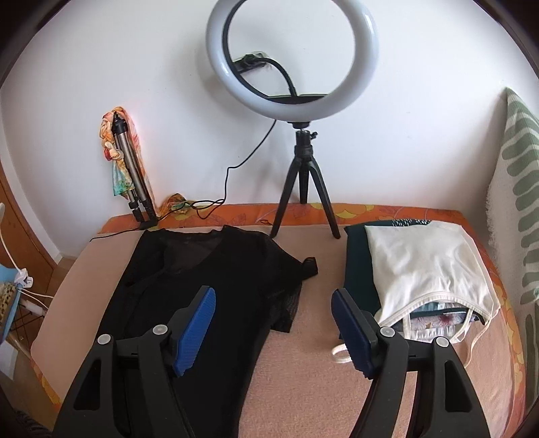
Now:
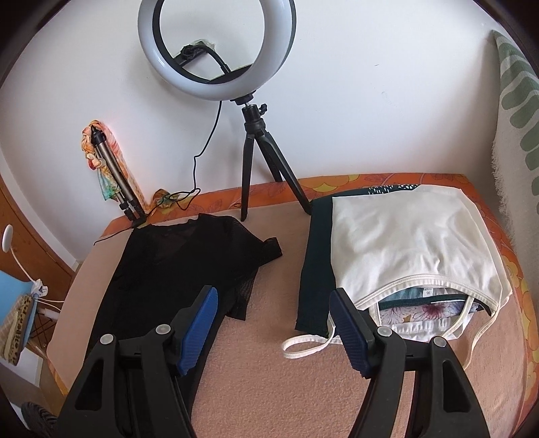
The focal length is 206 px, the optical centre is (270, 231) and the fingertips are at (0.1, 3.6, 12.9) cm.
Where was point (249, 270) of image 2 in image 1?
[291, 287]
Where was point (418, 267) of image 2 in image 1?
[437, 286]
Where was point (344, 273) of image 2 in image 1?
[387, 291]
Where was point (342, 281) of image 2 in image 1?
[385, 297]
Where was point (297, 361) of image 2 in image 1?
[341, 366]
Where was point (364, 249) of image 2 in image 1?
[400, 272]
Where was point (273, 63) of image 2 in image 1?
[348, 100]
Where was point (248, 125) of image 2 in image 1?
[298, 149]
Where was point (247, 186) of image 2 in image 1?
[284, 205]
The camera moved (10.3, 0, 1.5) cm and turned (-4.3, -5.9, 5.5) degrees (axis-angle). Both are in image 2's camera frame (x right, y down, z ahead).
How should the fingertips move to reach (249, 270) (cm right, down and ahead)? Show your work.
Same point in image 1: (291, 287)
Lens distortion: small
Corrected for the turn = (291, 287) rotated by (4.3, 5.9, -5.5) degrees = (317, 268)
Shift in x = 317 - 249 = 68 px
Pixels from centre = 317 - 270 = 47 px
Depth = (focal length × move right - pixels from centre × move ahead) / shift = (206 × 10.3 - 47 × 1.5) / 68 = (2121.8 - 70.5) / 68 = 2051.3 / 68 = 30.2 cm
Right of the camera = (x - centre x) × depth / focal length = (249 - 270) × 30.2 / 206 = -3.1 cm
Down from the camera = (y - centre y) × depth / focal length = (270 - 231) × 30.2 / 206 = 5.7 cm
From the fingertips = (right, down, depth) - fingertips = (-3.1, 5.7, 30.2) - (0.1, 3.6, 12.9) = (-3.2, 2.1, 17.3) cm
Between the fingers? no
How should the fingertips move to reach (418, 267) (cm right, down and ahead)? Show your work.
Same point in image 1: (437, 286)
Lens distortion: too large to triangulate
Depth by eye ≈ 17.8 cm
Right of the camera ≈ 16.0 cm
Down from the camera ≈ 3.8 cm
From the fingertips = (right, down, depth) - fingertips = (16.0, 3.8, 17.8) - (0.1, 3.6, 12.9) = (15.9, 0.2, 4.9) cm
Between the fingers? no
